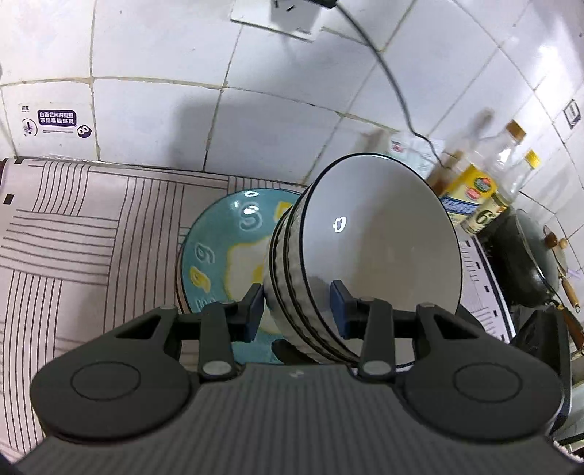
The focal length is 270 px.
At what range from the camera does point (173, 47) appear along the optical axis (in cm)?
20.4

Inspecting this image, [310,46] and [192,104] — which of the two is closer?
[310,46]

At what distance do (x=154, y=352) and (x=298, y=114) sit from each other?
11.82 inches

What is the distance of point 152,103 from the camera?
24.9cm

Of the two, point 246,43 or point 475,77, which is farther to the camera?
point 475,77

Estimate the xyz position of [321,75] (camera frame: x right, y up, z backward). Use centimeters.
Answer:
(2.7, 16.5, -26.7)

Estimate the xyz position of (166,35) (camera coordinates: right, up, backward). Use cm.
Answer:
(-12.3, 18.0, -19.1)

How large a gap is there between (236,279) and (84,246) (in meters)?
0.170

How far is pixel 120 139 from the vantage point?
27.1cm

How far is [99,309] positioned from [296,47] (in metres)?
0.319

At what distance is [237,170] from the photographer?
1.183 ft

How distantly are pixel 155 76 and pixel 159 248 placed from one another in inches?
7.14

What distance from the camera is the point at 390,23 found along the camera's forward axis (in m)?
0.217

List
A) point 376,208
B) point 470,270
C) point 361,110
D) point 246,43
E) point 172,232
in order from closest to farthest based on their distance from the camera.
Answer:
point 376,208 < point 246,43 < point 172,232 < point 361,110 < point 470,270

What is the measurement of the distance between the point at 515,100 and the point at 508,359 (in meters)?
0.476

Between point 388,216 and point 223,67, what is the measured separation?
215 millimetres

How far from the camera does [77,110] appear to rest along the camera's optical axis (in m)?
0.217

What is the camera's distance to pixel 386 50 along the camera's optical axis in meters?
0.247

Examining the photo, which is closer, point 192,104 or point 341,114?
point 192,104

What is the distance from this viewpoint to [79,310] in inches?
7.30

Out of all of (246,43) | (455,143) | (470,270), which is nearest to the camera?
(246,43)

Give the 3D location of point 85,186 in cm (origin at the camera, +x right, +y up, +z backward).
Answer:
(-25.5, 4.8, -25.6)

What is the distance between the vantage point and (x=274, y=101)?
0.287 metres
